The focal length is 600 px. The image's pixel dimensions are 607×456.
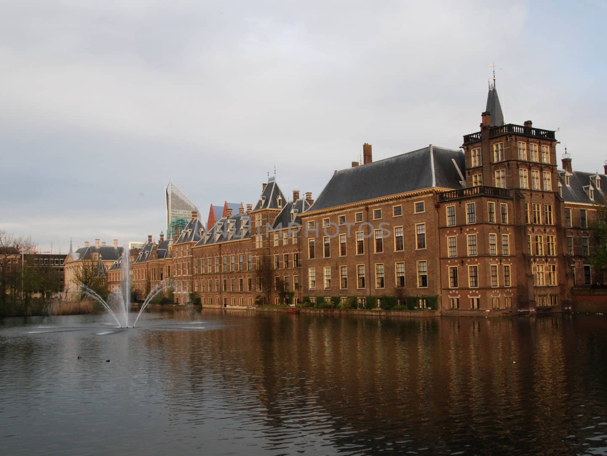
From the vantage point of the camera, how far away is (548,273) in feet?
192

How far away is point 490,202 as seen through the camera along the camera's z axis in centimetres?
5436

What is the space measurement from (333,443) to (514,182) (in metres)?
47.5

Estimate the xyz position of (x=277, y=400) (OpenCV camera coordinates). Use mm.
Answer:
(-778, 5195, 18144)

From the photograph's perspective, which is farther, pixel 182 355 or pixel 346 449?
pixel 182 355

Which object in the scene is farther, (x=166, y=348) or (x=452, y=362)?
(x=166, y=348)

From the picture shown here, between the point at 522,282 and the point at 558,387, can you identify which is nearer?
the point at 558,387

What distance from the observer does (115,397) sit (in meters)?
18.9

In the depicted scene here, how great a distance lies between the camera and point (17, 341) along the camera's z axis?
37.2 m

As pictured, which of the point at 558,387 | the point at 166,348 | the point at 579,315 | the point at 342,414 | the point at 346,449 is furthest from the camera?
the point at 579,315

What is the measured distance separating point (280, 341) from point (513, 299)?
28.2 m

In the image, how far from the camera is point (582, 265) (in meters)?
62.3

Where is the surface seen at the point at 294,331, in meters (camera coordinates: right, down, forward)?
(-0.64, 7.20, 41.84)

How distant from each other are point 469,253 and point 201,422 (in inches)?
1689

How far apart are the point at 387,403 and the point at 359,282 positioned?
4855cm

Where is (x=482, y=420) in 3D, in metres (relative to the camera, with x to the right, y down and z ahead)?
(4.58, 4.92, 15.43)

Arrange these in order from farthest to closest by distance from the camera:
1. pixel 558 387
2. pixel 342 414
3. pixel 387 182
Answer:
pixel 387 182
pixel 558 387
pixel 342 414

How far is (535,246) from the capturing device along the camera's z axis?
57.6m

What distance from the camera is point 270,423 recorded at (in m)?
15.5

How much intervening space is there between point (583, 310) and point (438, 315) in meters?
14.1

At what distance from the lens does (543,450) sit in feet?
42.9

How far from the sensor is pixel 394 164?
64.7 meters

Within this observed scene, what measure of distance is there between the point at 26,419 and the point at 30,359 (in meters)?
13.3
